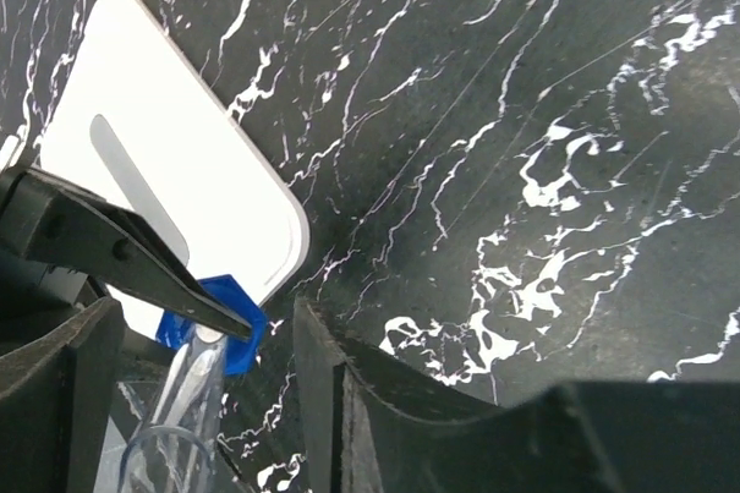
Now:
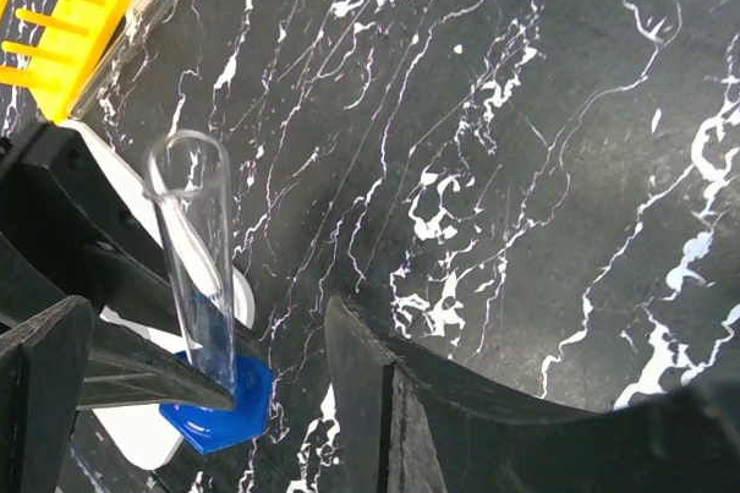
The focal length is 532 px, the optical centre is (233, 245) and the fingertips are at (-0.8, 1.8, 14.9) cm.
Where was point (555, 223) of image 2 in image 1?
[722, 219]
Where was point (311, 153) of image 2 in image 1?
[408, 75]
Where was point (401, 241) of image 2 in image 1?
[503, 203]
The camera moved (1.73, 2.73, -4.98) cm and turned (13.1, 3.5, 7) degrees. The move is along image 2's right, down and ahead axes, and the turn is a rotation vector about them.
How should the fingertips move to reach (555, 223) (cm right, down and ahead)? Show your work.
Match in image 1: (722, 219)
Lens distortion: small
With the camera's turn undone = (722, 219) rotated by (-13.1, -3.5, -7) degrees = (667, 284)
Disparity in x = 667 − 555 = 112 px
Pixels from centre = 667 − 233 = 434 px
Depth = (focal length × move right − pixels from centre × move ahead) ÷ disparity = (532 × 1.73 − 434 × (-4.98)) ÷ 112 = (920.36 − (-2161.32)) ÷ 112 = 3081.68 ÷ 112 = 27.5 cm
Right of the camera ≈ 16.9 cm
Down from the camera ≈ -1.1 cm
From the fingertips = (right, down, depth) − fingertips = (16.9, -1.1, 27.5) − (-0.8, 1.8, 14.9) = (17.7, -2.9, 12.6) cm
Would the fingertips close on that exact spot? no
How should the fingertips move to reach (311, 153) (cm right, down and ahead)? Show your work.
Match in image 1: (408, 75)
Lens distortion: small
With the camera's turn undone = (408, 75) rotated by (-13.1, -3.5, -7) degrees = (352, 187)
Disparity in x = 352 − 311 = 41 px
Pixels from centre = 352 − 233 = 119 px
Depth = (focal length × move right − pixels from centre × move ahead) ÷ disparity = (532 × 1.73 − 119 × (-4.98)) ÷ 41 = (920.36 − (-592.62)) ÷ 41 = 1512.98 ÷ 41 = 36.9 cm
Right of the camera = (x − centre x) × depth ÷ focal length = (311 − 233) × 36.9 ÷ 532 = 5.4 cm
Down from the camera = (y − centre y) × depth ÷ focal length = (153 − 245) × 36.9 ÷ 532 = -6.4 cm
From the fingertips = (right, down, depth) − fingertips = (5.4, -6.4, 36.9) − (-0.8, 1.8, 14.9) = (6.2, -8.2, 22.0) cm
Would the fingertips close on that exact spot? no
